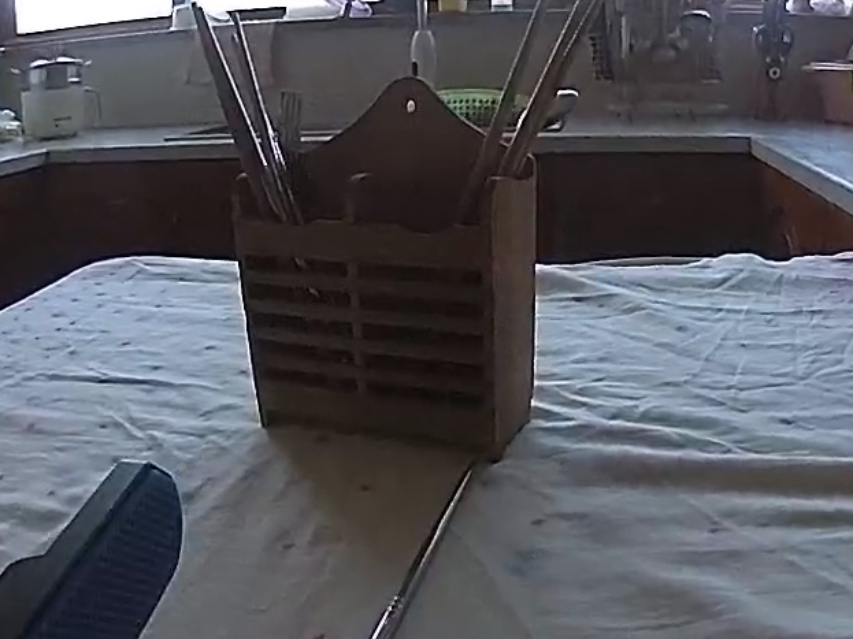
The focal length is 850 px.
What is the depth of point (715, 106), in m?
1.84
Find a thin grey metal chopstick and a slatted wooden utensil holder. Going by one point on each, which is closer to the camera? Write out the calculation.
Thin grey metal chopstick: pixel (389, 621), depth ≈ 27.4 cm
Slatted wooden utensil holder: pixel (389, 319), depth ≈ 40.8 cm
Depths: 27.4 < 40.8
Closer: thin grey metal chopstick
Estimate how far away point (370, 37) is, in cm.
200.8
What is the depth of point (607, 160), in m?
1.49
